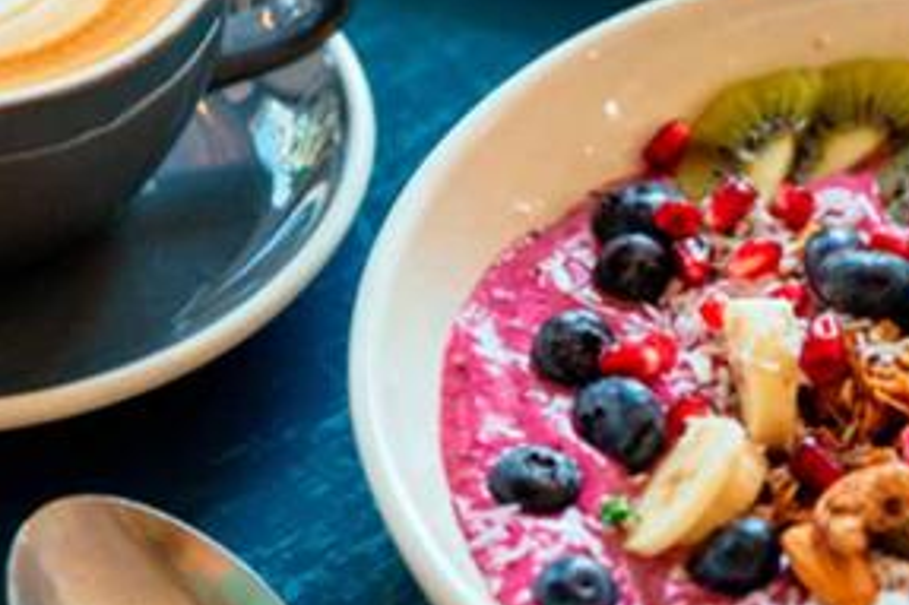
Q1. Give me the direct distance from pixel column 216, row 429 to the banana slice at pixel column 764, row 365. Answer in cm. Just the number.
A1. 8.7

Q2. Tell me the distance between the camera and the banana slice at pixel column 764, row 365. Answer in cm. Just the number.
A2. 54.3

Q3. Along the viewing direction, how far away is pixel column 508, row 486 in cm? Just the number.
A3. 52.9

Q4. Find the depth of pixel column 296, row 80. Answer in cm. Just the number.
A4. 61.3

Q5. Could you estimate how far pixel column 68, row 71 is from the camera in cm? Just the number.
A5. 55.6

Q6. i need the depth for pixel column 216, row 429
Answer in cm. Just the number.
A6. 57.1

